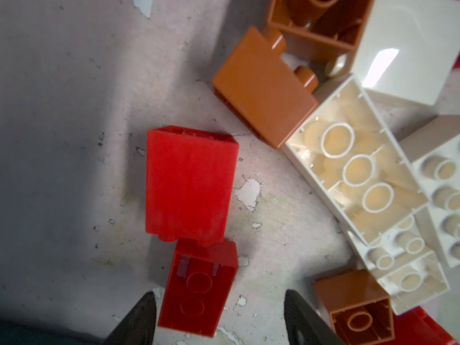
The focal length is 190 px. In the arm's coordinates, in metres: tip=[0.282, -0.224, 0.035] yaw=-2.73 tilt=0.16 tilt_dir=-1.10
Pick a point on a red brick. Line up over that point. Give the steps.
Red brick: pixel (198, 286)
Where the gripper would land: (217, 291)
Error right in the image ≈ -0.009 m
Error up in the image ≈ 0.005 m
Image right, in the arm's axes = (cos(yaw), sin(yaw)) = (cos(-2.73), sin(-2.73)) = (-0.916, -0.400)
Image up, in the arm's axes = (-sin(yaw), cos(yaw)) = (0.400, -0.916)
Move = error right × image right + error up × image up = -0.009 × (-0.916, -0.400) + 0.005 × (0.400, -0.916) = (0.010, -0.001) m
Goal = tip + move = (0.282, -0.224) + (0.010, -0.001) = (0.292, -0.225) m
Length of the move = √(0.010² + (-0.001)²) = 0.010 m
Already lined up (within 0.02 m)? 0.010 < 0.02, so yes
